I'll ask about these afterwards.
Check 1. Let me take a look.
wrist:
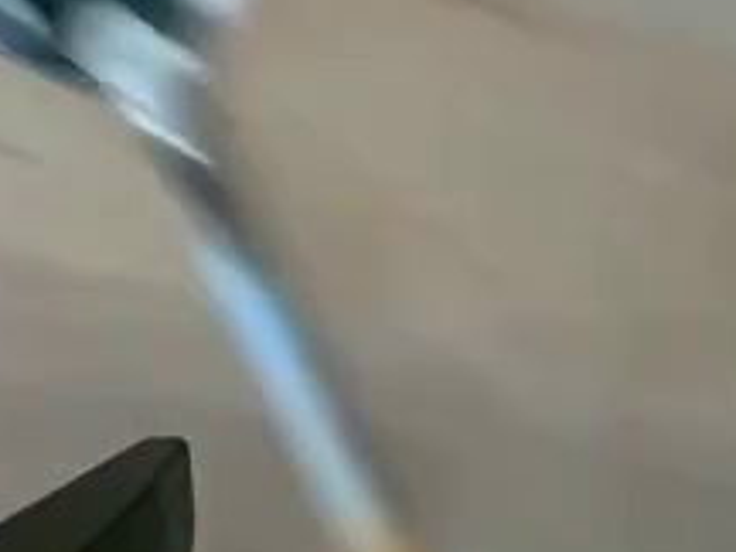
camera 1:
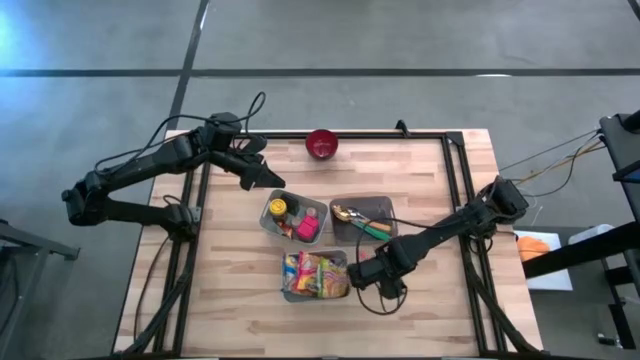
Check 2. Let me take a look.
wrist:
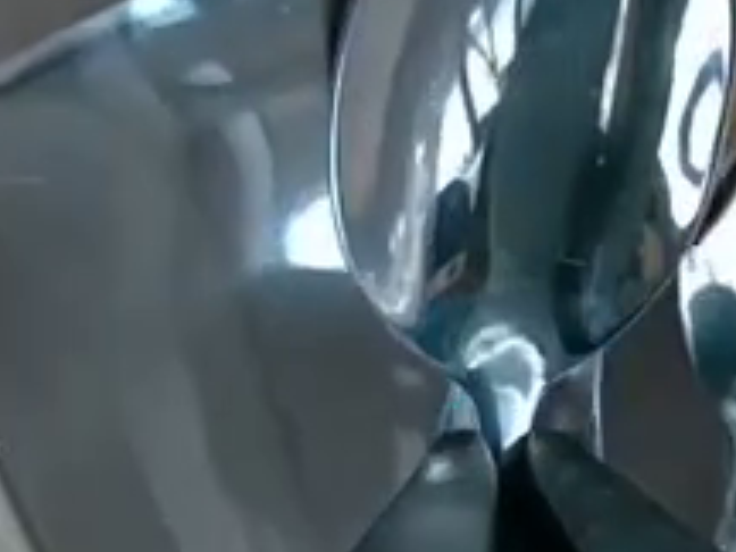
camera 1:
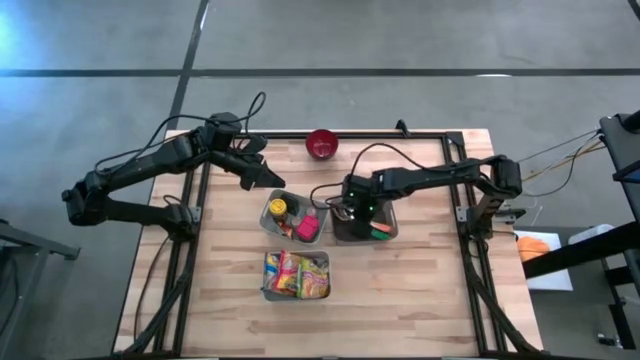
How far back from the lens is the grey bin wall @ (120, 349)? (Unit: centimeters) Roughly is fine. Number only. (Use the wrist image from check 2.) 16
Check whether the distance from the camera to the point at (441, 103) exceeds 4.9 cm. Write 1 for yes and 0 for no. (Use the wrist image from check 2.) 1
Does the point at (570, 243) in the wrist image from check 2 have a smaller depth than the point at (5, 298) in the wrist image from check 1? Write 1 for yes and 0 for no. 1
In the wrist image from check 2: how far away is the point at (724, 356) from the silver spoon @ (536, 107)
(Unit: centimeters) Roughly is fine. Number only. 5
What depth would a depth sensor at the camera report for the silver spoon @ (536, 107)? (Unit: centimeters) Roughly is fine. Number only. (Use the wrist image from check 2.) 10
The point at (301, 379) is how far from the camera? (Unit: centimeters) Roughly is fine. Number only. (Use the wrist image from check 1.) 15
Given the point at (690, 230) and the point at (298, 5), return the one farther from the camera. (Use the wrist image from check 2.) point at (298, 5)
